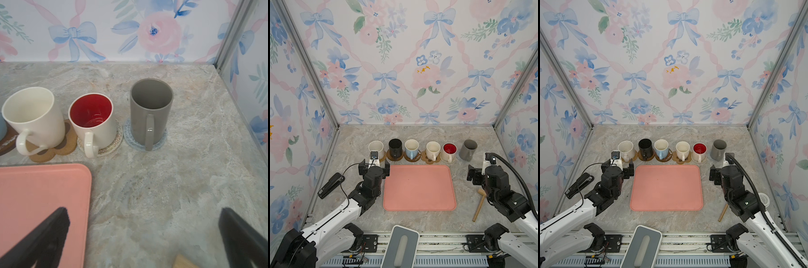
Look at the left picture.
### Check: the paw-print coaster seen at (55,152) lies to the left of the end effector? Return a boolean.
true

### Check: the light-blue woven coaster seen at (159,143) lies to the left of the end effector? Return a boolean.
false

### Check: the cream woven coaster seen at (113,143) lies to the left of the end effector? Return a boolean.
true

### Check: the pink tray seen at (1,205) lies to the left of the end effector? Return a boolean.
true

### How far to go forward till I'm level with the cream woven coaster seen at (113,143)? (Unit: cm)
Still 25.2 centimetres.

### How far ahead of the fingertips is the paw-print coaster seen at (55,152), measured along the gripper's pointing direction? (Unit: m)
Approx. 0.225 metres.

